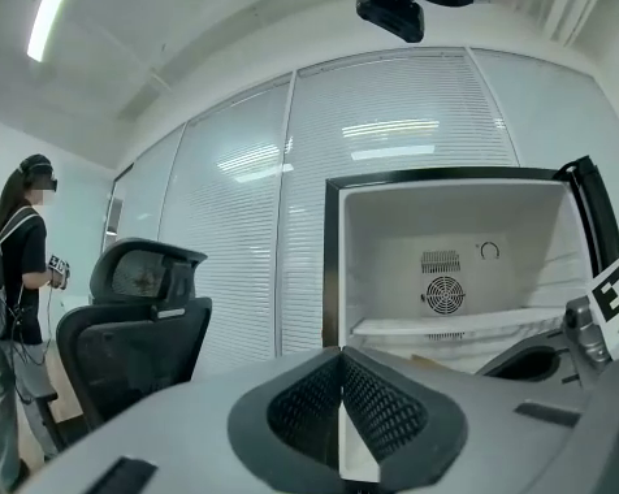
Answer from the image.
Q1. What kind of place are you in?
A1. You are in an indoor, office-like room with glass partitions and blinds.

Q2. For this image, determine the depth of the spot at (x=290, y=334). No need to be exact. Spell it out.
A2. eighty centimetres

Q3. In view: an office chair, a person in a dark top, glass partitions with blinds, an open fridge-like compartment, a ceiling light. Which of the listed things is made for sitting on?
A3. Chair

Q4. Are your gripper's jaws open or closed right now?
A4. Closed or nearly closed

Q5. In this image, which is closer: the round fan grille at (x=444, y=294) or the spot at (x=293, y=125)?
A5. the round fan grille at (x=444, y=294)

